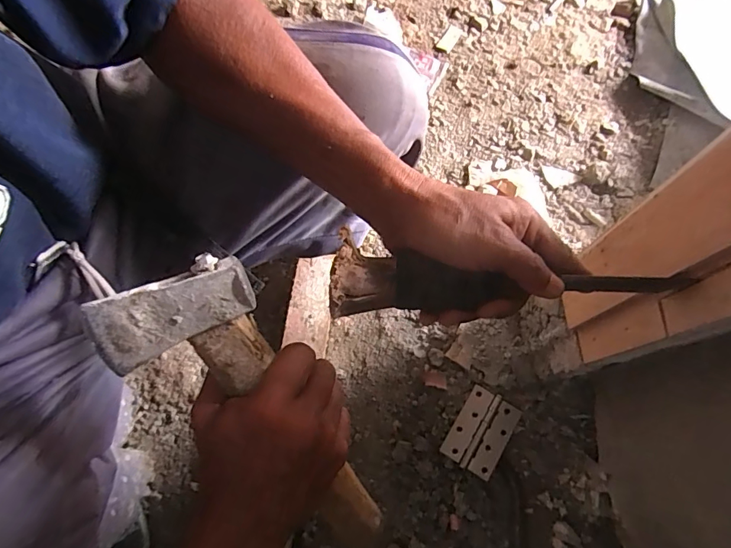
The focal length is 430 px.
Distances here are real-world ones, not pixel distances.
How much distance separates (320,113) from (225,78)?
0.07m

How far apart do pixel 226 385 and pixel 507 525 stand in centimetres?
45.0

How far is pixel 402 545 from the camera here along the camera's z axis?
542 millimetres

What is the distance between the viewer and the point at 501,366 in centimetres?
57.8

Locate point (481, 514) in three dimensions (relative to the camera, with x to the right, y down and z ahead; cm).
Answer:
(14.8, 30.3, 54.6)

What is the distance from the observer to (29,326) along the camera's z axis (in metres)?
0.32

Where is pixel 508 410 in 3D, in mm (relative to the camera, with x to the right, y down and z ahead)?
(191, 181, 570)

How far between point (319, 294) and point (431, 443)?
0.25m

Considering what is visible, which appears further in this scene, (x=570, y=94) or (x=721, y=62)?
(x=721, y=62)

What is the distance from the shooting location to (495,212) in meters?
0.27

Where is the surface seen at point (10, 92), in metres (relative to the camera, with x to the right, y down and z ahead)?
(-0.177, -0.091, 0.225)

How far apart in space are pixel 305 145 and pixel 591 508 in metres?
0.54

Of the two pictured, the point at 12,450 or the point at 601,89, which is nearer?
the point at 12,450

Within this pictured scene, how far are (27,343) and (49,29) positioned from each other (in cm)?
20.6

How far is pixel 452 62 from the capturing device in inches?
33.46

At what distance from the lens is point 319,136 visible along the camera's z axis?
0.28 m

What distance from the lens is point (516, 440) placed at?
57.6 centimetres

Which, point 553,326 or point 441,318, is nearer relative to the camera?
point 441,318

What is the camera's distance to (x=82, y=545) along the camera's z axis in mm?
301

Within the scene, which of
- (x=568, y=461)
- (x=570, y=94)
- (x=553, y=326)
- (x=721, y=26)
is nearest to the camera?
(x=553, y=326)

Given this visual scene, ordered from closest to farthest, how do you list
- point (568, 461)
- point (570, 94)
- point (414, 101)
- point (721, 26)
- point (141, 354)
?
point (141, 354) → point (414, 101) → point (568, 461) → point (570, 94) → point (721, 26)

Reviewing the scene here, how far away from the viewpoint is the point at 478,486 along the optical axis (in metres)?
0.55

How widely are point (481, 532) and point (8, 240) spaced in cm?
56.4
